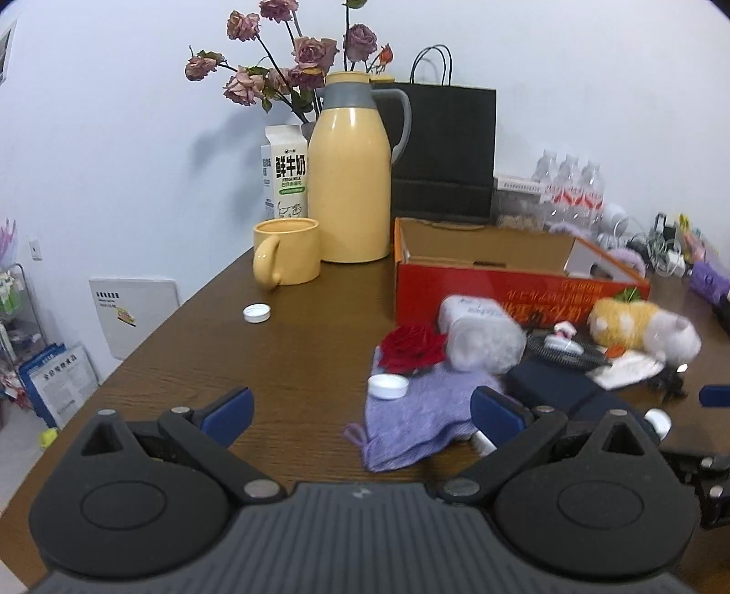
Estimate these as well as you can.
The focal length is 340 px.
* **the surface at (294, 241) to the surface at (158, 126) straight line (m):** 0.669
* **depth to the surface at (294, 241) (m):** 0.443
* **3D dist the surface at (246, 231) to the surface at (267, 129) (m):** 0.317
